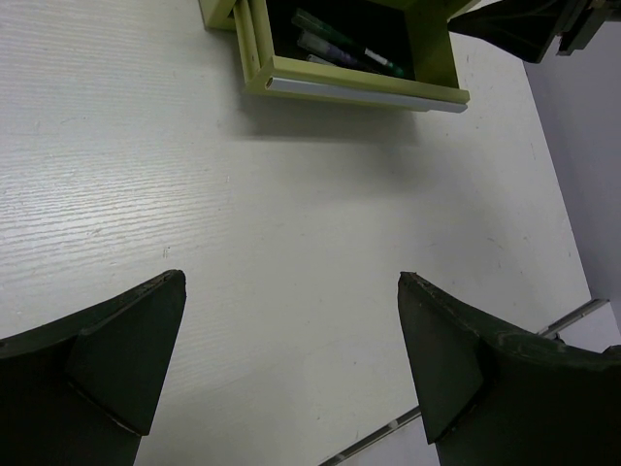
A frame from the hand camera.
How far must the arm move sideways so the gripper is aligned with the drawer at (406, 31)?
About 12.7 centimetres right, I think.
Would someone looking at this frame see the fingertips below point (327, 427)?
No.
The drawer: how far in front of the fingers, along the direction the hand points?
Around 40.1 centimetres forward.
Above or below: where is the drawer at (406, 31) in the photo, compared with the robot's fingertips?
In the photo, the drawer at (406, 31) is above the robot's fingertips.
